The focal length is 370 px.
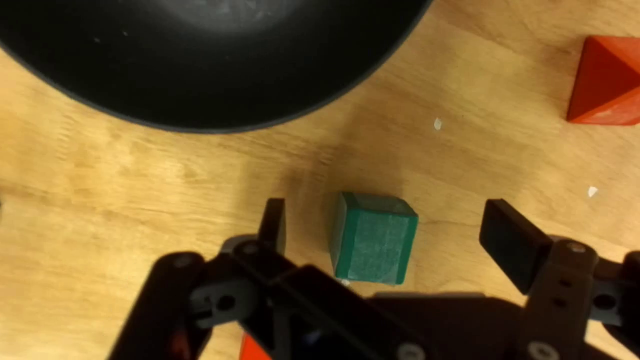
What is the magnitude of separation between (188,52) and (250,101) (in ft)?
0.167

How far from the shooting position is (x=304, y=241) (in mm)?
213

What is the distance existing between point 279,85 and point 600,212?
8.14 inches

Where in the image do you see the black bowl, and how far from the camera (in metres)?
[210, 94], 0.151 metres

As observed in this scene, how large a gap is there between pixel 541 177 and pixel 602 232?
0.058 metres

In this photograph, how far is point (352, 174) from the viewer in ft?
0.668

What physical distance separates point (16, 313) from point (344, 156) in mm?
209

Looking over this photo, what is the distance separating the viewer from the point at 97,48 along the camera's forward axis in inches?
5.79

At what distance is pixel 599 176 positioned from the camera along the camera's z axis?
0.215 meters

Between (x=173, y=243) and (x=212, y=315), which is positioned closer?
(x=212, y=315)

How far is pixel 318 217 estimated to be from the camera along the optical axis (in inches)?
8.24

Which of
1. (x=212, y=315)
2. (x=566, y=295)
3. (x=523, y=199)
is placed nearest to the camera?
(x=566, y=295)

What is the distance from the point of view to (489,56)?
0.628ft

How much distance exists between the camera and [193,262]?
10.5cm

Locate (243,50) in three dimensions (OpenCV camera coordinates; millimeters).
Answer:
(-37, -62, 173)

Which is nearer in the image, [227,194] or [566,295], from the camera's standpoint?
[566,295]

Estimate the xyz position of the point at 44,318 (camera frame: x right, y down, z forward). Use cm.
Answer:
(-16.1, 8.0, 21.4)

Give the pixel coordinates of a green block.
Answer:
(378, 245)

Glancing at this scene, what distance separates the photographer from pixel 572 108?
0.200 m
